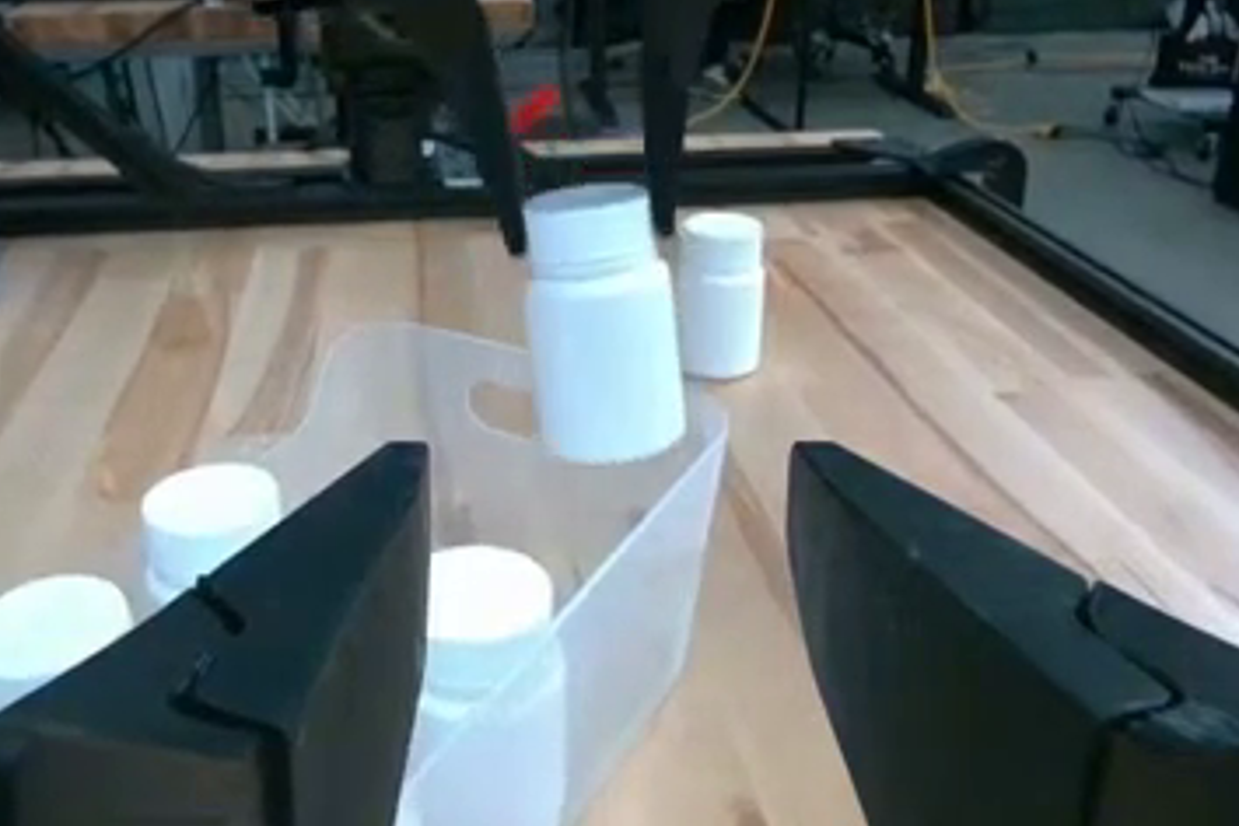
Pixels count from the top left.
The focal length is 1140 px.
**Facing the camera, which way do I nudge the bottle at (596, 295) so it gets nearer the round white cap at (218, 505), my right or left?**
right

**If a flashlight at the round white cap at (218, 505) were aimed straight at the bottle at (596, 295), which way across the photo would its beam point, left or right?**
right

**In a horizontally flipped print of this photo, which half, left or right, should you tell a friend to check for the part of the basket at (418, 383)?**
right

**If the basket at (418, 383) gets towed away from the middle of the image, which side goes first, right or left?**
left

